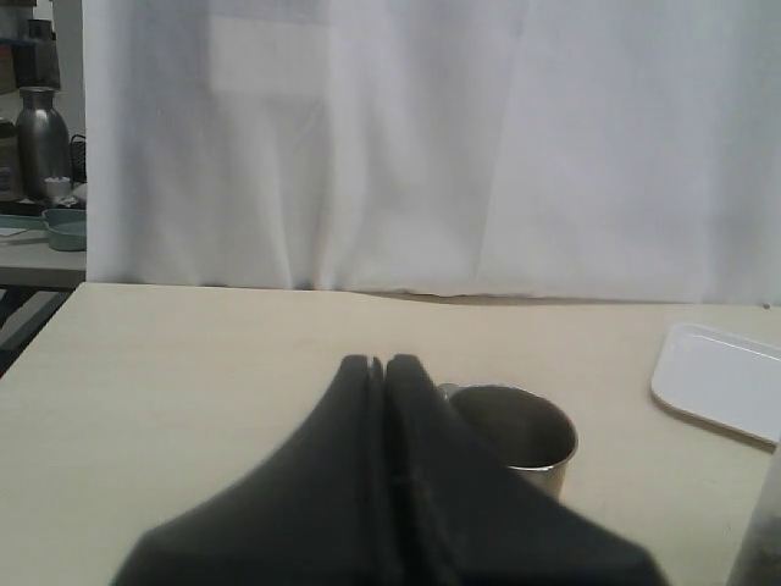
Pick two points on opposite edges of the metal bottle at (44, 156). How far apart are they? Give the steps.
True span ≈ 18.9 cm
Endpoints: (41, 87), (46, 197)
Apparent span = √((46 − 41)² + (197 − 87)²) = 110 px
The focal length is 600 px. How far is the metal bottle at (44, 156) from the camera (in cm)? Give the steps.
Distance from the camera = focal length × true span ÷ apparent span = 600 × 18.9 ÷ 110 = 103.1 cm
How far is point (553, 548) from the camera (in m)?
0.055
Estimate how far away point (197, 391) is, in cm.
51.6
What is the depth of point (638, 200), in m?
0.709
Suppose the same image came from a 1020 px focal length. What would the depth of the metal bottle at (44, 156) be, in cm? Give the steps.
Distance from the camera = focal length × true span ÷ apparent span = 1020 × 18.9 ÷ 110 = 175.3 cm
